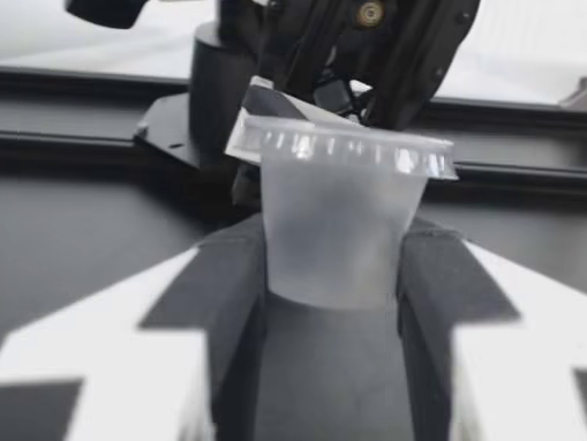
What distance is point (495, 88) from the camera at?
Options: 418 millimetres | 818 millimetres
818 millimetres
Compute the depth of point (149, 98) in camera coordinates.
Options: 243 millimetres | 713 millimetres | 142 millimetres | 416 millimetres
713 millimetres
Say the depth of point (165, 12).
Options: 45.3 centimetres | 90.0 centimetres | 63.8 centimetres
90.0 centimetres
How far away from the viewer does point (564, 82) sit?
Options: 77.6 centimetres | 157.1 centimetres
77.6 centimetres
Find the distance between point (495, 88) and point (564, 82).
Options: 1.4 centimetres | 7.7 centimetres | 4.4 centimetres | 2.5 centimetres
7.7 centimetres
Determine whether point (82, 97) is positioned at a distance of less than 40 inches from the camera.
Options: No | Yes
Yes
